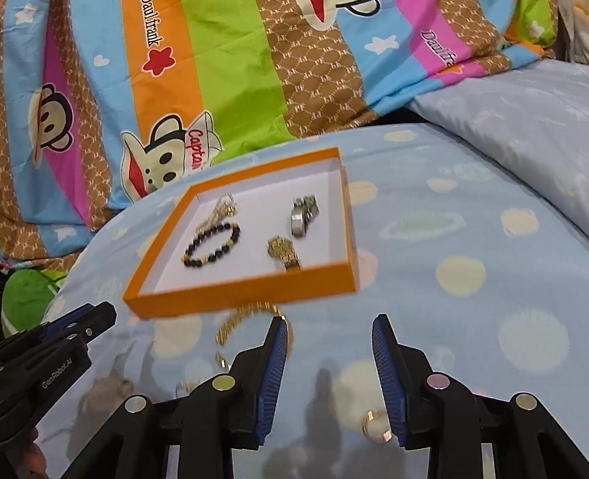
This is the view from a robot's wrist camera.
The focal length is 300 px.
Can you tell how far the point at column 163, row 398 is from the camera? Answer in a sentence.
From the viewpoint of this photo, the point at column 163, row 398 is 0.184 m away.

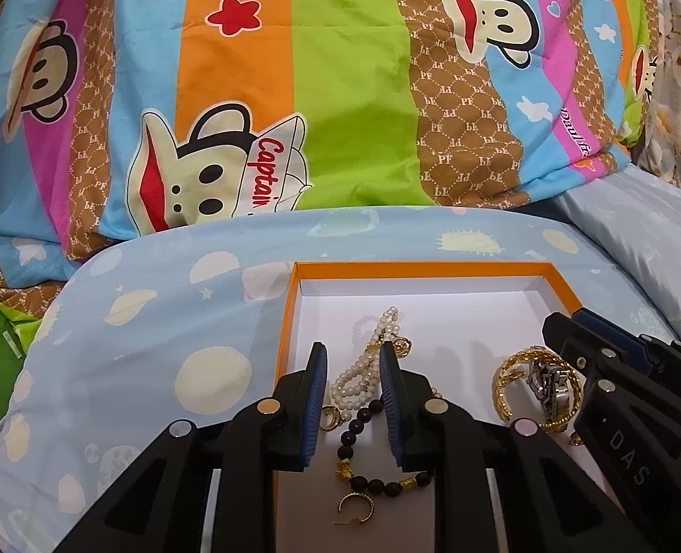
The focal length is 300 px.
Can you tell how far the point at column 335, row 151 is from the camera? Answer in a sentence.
From the viewpoint of this photo, the point at column 335, row 151 is 0.313 m away.

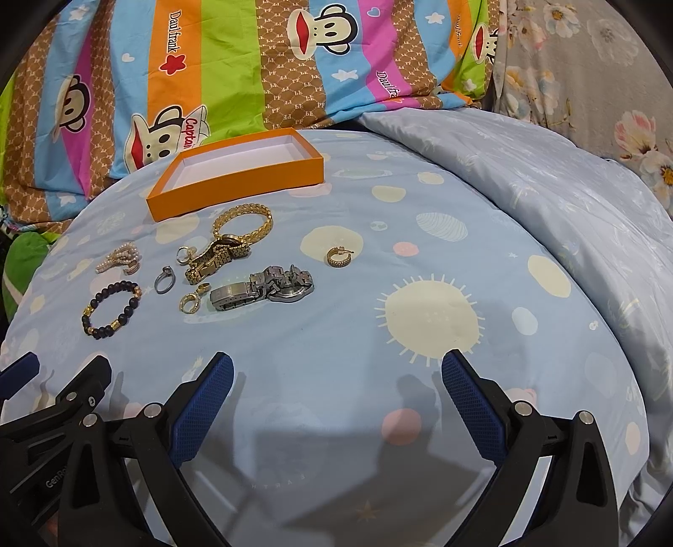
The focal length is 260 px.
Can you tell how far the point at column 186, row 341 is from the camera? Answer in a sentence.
From the viewpoint of this photo, the point at column 186, row 341 is 0.141 m away.

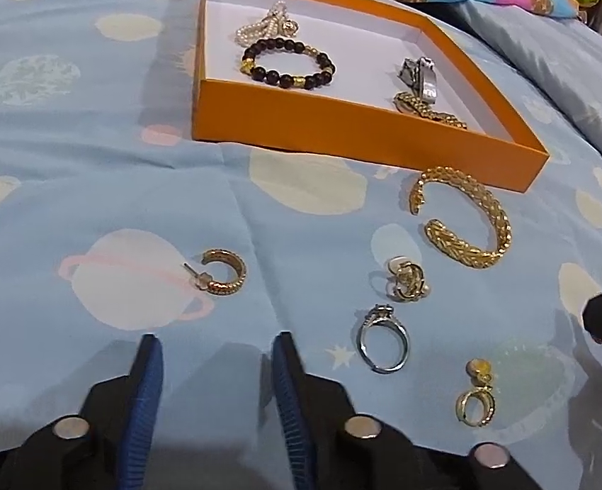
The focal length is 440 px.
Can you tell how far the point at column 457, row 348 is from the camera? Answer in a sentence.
From the viewpoint of this photo, the point at column 457, row 348 is 0.160 m away.

